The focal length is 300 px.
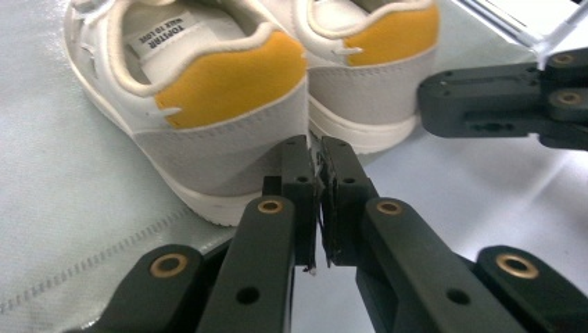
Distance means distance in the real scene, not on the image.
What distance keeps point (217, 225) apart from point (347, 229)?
6.9cm

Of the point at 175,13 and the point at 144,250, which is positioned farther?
the point at 144,250

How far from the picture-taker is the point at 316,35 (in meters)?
0.117

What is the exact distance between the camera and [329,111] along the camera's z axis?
0.457 feet

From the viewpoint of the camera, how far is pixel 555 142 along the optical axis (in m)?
0.112

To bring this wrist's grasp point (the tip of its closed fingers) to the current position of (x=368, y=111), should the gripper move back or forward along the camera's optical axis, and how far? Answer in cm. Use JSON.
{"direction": "forward", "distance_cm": 2.7}

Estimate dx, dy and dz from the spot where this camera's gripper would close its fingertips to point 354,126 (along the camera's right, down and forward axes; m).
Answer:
(0.023, -0.014, 0.033)

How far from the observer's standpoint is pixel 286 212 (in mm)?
72

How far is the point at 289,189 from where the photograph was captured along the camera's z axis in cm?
8.1

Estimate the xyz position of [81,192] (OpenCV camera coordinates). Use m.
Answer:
(-0.096, 0.011, 0.134)

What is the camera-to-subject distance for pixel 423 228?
6.6cm

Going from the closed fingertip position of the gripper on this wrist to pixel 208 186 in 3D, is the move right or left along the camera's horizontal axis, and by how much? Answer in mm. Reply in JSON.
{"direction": "left", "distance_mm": 38}

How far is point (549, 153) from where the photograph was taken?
0.181m

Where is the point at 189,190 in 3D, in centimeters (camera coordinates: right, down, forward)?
(-4.3, 1.0, 12.2)

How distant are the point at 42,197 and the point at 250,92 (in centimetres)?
11.1

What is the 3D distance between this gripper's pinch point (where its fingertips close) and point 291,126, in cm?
1.2

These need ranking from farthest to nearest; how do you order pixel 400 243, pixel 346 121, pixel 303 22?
pixel 346 121, pixel 303 22, pixel 400 243

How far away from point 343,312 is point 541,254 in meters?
0.105

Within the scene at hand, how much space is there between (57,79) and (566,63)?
243 mm

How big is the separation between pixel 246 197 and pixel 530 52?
0.252 meters

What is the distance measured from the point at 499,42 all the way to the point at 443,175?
148 mm

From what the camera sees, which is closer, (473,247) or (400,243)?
(400,243)

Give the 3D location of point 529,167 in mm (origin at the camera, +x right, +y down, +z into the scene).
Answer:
(137, 0, 174)

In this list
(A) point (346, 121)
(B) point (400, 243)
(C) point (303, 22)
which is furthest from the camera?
(A) point (346, 121)

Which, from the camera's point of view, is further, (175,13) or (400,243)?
(175,13)

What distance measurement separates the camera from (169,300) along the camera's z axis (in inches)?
2.03

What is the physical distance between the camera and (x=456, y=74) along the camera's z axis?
13.1 centimetres
